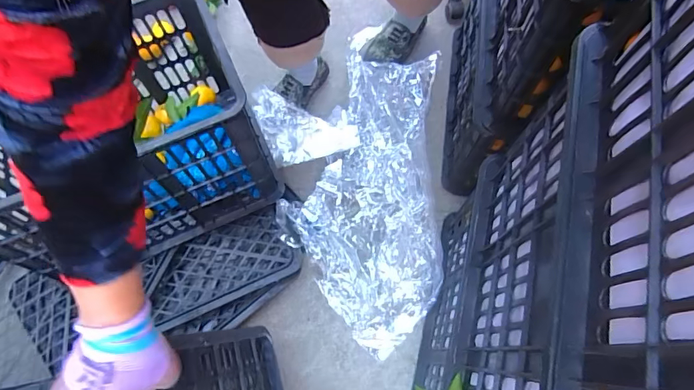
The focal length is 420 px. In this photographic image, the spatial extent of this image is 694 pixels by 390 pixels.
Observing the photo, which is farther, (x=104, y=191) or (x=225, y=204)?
(x=225, y=204)

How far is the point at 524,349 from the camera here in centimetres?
38.2

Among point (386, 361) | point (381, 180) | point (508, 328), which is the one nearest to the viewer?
point (508, 328)

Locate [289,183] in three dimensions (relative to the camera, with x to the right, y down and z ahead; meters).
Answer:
(-0.132, -0.025, 0.972)

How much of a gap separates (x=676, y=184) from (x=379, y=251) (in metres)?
0.672

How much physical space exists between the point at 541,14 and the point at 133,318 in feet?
1.831

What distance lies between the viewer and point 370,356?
0.847 m

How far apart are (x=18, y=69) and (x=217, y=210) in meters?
0.638

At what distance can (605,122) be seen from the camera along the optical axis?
350 mm

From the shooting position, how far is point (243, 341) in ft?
2.284

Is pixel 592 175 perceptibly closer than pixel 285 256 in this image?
Yes

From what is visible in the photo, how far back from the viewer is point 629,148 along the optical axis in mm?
304

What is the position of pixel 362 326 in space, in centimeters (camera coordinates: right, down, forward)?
(3.0, 26.5, 84.5)

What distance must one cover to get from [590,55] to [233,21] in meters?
0.947

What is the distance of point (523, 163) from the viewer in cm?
51.7

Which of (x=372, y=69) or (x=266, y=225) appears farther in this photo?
(x=372, y=69)

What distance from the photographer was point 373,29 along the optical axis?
1.014 metres

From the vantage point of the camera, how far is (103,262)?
1.178 feet

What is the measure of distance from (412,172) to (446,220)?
13.7 cm

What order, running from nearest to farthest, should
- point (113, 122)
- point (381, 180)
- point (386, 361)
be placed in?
point (113, 122) < point (386, 361) < point (381, 180)

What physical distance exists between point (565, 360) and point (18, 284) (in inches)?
40.02

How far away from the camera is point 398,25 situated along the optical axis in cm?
103.6

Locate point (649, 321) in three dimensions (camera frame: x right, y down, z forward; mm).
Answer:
(170, 71, 236)
